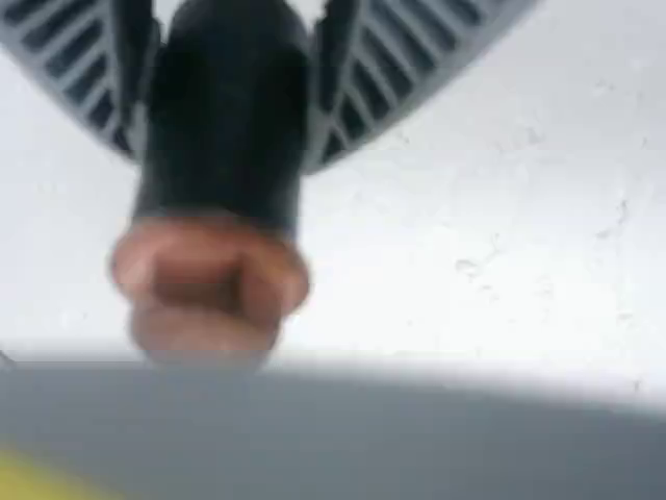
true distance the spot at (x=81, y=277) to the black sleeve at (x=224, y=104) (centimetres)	24.9
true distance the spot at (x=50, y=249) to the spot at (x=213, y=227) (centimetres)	27.3
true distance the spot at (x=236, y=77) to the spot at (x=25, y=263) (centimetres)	26.7
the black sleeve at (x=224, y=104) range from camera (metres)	0.062
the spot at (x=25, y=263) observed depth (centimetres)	27.4
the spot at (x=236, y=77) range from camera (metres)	0.064
